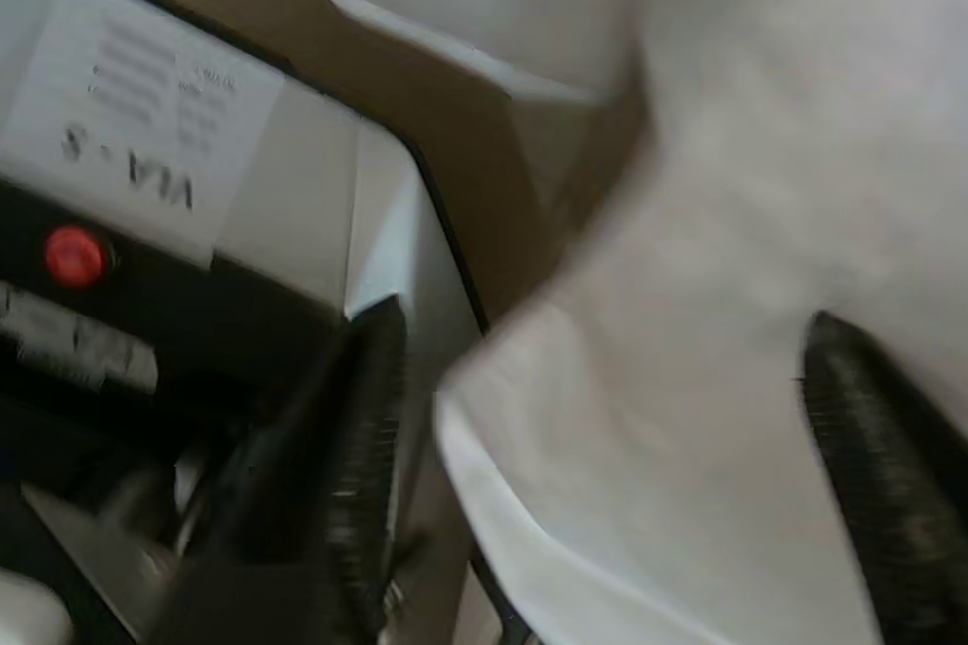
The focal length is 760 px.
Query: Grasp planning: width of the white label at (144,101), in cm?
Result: 10.7 cm.
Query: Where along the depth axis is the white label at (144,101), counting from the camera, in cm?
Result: 35.7 cm.
